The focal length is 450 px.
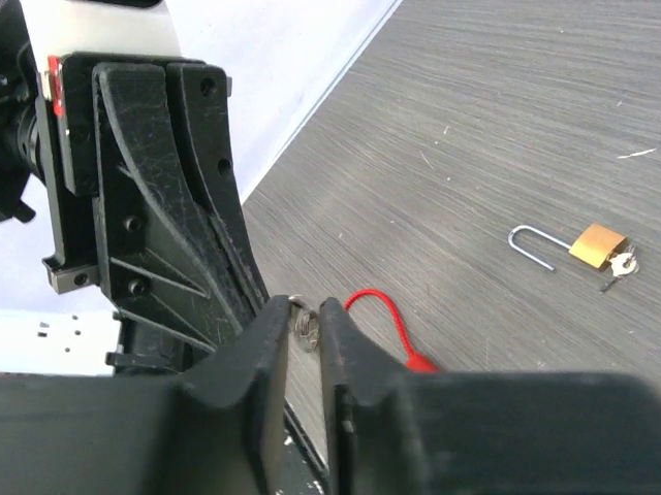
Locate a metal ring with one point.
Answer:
[306,329]

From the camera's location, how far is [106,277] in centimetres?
18.1

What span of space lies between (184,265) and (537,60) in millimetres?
443

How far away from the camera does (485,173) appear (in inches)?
17.32

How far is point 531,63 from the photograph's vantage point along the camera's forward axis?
0.47 meters

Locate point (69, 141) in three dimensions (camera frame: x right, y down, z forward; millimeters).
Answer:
(-93, -38, 155)

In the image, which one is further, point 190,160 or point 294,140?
point 294,140

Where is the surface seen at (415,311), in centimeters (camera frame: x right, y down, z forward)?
(7.9, 6.0, 42.1)

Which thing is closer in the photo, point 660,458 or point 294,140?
point 660,458

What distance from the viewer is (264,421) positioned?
0.08 meters

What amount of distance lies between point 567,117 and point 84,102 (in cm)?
40.4

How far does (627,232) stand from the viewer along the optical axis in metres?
0.34

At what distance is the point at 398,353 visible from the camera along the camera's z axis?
0.41 meters

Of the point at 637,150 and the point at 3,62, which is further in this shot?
the point at 637,150

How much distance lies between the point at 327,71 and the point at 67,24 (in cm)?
60.5

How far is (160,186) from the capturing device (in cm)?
15.8

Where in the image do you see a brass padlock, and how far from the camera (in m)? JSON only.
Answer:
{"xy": [598, 246], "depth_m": 0.338}

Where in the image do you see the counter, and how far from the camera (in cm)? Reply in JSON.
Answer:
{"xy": [518, 104], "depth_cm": 45.3}

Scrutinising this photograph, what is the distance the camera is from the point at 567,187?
1.260 ft

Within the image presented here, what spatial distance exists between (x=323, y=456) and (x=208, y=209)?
32.3 centimetres
